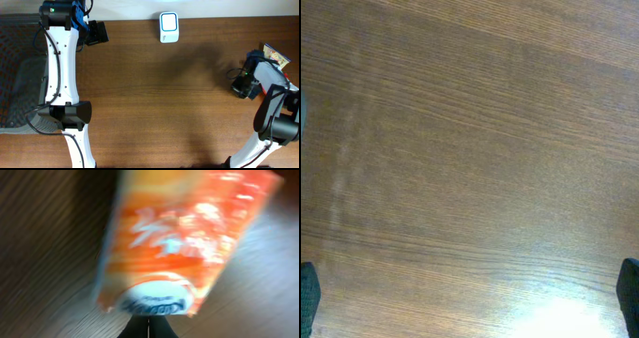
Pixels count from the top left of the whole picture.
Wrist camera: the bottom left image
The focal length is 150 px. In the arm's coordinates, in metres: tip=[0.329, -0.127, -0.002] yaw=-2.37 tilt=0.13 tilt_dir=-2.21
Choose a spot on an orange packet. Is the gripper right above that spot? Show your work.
Orange packet: at (182, 240)
Going straight down, the gripper lands at: (146, 301)
Error right in the picture ≈ 0.017 m
Error up in the picture ≈ 0.045 m
Picture right, in the arm's axes = (cos(yaw), sin(yaw)) = (cos(-2.37), sin(-2.37)) = (-0.717, -0.697)
Picture up, in the arm's axes = (-sin(yaw), cos(yaw)) = (0.697, -0.717)
Move = error right × picture right + error up × picture up = 0.017 × (-0.717, -0.697) + 0.045 × (0.697, -0.717) = (0.019, -0.044) m
New position = tip + move = (0.329, -0.127) + (0.019, -0.044) = (0.348, -0.171) m
Distance to move = √(0.019² + (-0.044)²) = 0.048 m
Lined up (within 0.02 m)? 0.048 ≥ 0.02, so no
